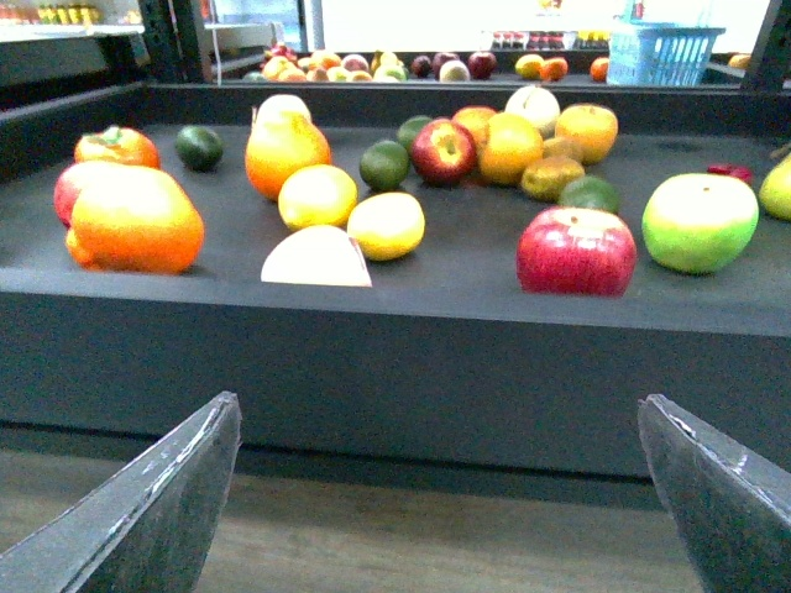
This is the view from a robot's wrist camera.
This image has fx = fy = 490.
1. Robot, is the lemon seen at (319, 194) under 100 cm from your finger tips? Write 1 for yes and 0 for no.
1
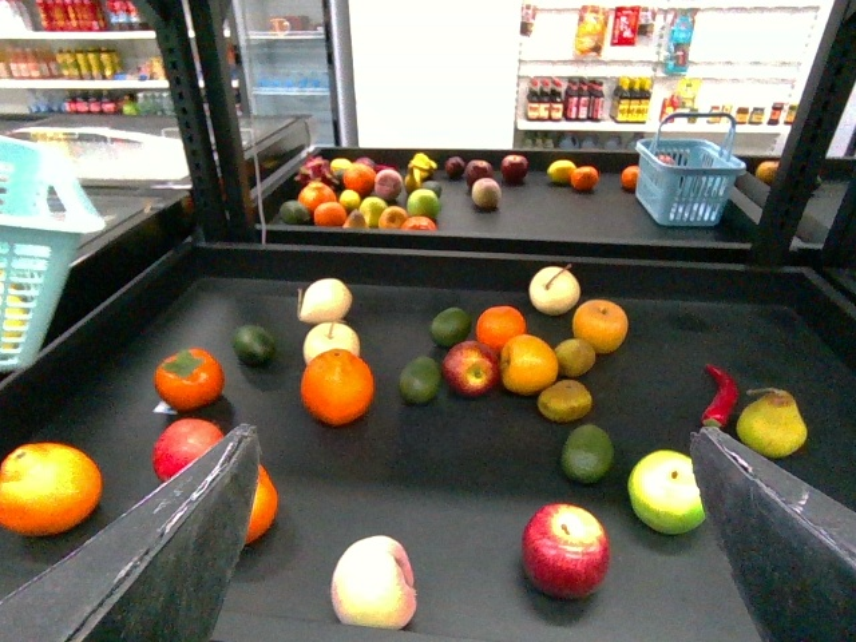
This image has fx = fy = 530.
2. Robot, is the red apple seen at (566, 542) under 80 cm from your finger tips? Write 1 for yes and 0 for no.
1
